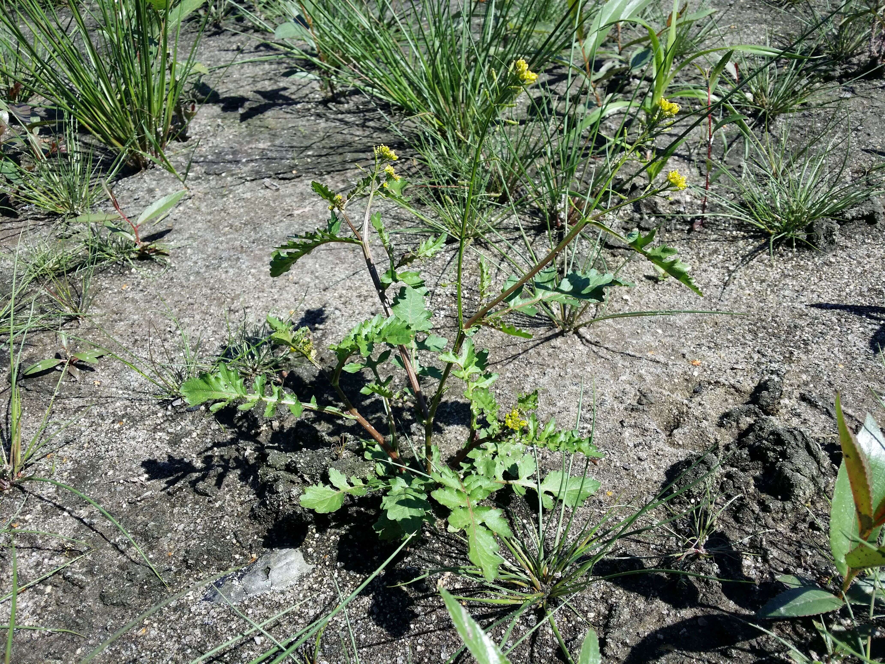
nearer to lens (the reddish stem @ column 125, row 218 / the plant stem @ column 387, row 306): plant stem
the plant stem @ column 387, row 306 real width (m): 0.004
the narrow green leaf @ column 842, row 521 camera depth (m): 0.407
